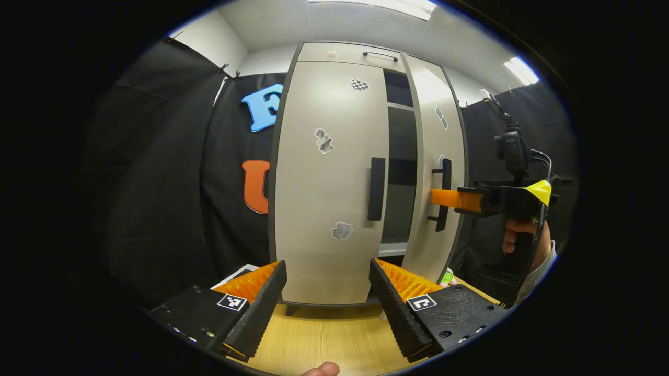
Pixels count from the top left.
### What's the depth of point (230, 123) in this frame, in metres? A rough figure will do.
0.68 m

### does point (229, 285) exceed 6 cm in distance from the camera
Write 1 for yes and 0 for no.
1

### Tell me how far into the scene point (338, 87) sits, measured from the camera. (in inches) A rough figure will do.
13 in

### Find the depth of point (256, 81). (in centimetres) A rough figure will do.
70 cm

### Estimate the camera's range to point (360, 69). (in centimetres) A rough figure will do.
33 cm

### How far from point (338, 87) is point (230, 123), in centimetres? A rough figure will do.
66 cm

